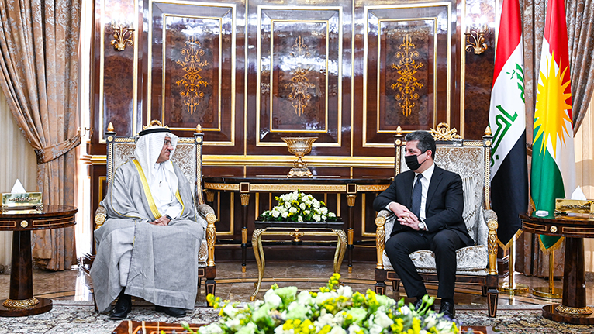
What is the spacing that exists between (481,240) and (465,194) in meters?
0.42

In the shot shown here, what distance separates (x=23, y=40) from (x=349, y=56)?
2930 millimetres

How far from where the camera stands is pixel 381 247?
3.55m

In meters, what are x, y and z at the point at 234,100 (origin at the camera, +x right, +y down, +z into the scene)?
(-0.62, -0.66, 5.34)

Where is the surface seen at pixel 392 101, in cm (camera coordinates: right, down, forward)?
(94, -64, 532)

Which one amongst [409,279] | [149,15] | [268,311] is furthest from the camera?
[149,15]

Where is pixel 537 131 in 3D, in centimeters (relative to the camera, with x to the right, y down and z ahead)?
(183, -27, 414)

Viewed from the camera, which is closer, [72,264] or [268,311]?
[268,311]

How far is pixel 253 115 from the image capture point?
5.37 metres

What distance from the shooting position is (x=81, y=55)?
5076mm

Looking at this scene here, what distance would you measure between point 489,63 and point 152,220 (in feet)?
11.0

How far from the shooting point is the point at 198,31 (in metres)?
5.32

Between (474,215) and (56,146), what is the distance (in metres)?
3.49

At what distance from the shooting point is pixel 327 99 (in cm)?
538

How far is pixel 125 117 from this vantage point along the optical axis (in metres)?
5.10

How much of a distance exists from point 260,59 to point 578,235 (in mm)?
3321

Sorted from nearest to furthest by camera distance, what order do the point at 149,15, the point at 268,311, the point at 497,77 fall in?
1. the point at 268,311
2. the point at 497,77
3. the point at 149,15

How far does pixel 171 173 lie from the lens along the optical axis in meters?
3.82

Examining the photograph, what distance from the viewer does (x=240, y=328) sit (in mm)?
1239

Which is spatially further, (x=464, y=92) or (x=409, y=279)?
(x=464, y=92)

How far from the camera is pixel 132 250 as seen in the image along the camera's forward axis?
3.31 metres

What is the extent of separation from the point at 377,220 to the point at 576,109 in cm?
217

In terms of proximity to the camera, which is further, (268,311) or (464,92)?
(464,92)
